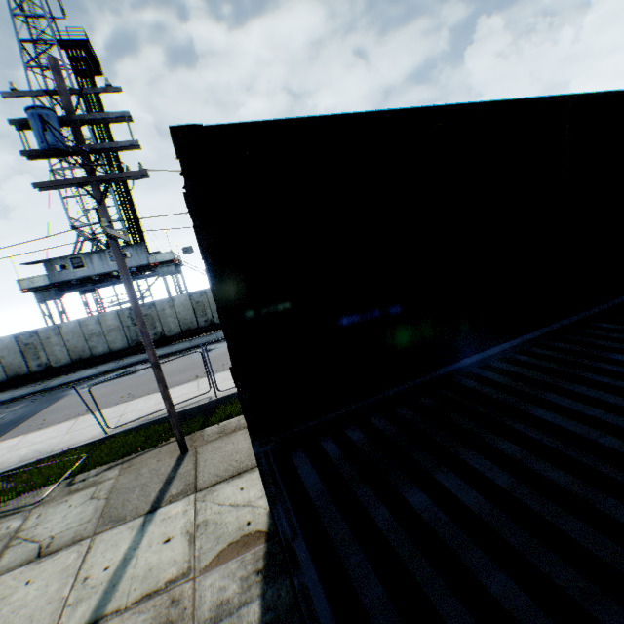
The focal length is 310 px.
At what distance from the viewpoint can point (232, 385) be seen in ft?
42.2

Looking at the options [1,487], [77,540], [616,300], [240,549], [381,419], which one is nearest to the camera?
[381,419]

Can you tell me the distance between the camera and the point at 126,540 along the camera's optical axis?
616 centimetres

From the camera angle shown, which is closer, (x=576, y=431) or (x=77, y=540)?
(x=576, y=431)

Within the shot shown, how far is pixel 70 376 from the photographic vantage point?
20.4m

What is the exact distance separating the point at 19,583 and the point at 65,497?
2.40 metres

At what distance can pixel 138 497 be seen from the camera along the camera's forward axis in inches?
288

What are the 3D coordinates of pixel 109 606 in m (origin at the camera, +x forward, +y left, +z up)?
(4.93, 3.20, -4.66)

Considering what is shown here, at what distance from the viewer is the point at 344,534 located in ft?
6.75

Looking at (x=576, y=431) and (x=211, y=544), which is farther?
(x=211, y=544)

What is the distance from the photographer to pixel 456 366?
379 cm

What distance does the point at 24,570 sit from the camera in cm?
597

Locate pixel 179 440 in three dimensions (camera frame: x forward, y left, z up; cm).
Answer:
(862, 365, -354)

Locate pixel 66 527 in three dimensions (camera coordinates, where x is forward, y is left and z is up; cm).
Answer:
(686, 539, -475)

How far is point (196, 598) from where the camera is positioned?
188 inches

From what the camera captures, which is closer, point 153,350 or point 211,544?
point 211,544

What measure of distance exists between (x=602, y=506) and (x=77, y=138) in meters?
10.1

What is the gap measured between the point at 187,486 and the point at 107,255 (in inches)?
924

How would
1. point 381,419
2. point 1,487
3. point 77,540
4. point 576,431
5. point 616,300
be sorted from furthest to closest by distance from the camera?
point 1,487 > point 77,540 > point 616,300 > point 381,419 > point 576,431

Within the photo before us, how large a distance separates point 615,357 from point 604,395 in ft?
2.99

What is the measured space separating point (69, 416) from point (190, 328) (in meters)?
10.8

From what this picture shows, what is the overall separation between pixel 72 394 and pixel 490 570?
21.2 meters

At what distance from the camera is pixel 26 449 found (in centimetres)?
1112
